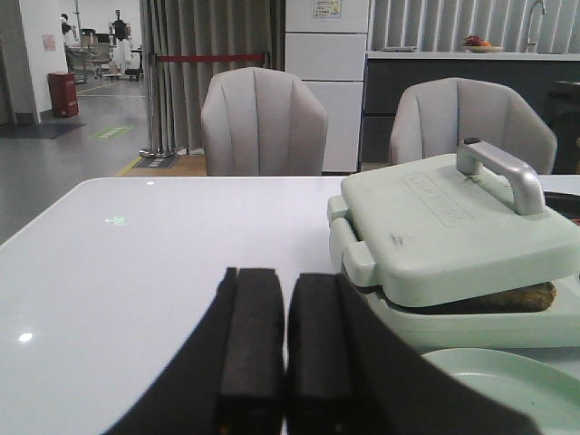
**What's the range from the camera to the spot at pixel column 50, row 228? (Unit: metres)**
0.656

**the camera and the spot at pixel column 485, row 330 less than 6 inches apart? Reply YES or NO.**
NO.

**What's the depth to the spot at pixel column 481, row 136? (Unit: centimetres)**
138.7

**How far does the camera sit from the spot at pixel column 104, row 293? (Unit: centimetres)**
49.2

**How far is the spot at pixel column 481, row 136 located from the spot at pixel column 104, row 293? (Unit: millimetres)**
1233

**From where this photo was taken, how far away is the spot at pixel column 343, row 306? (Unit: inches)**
3.8

